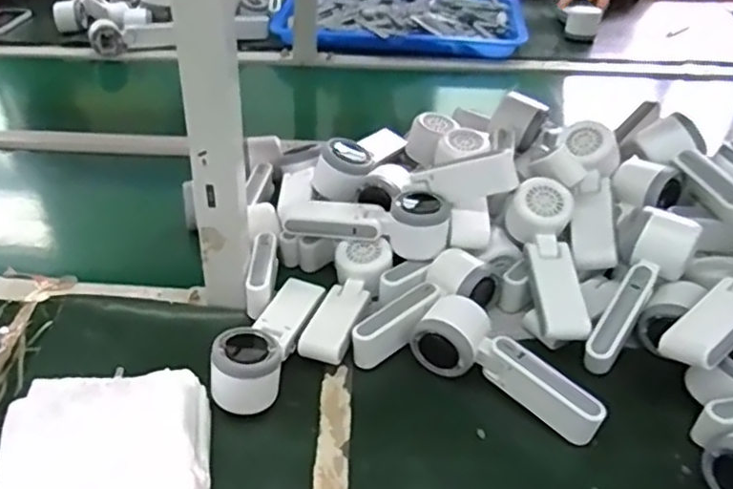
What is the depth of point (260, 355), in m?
0.583
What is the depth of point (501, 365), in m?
0.553
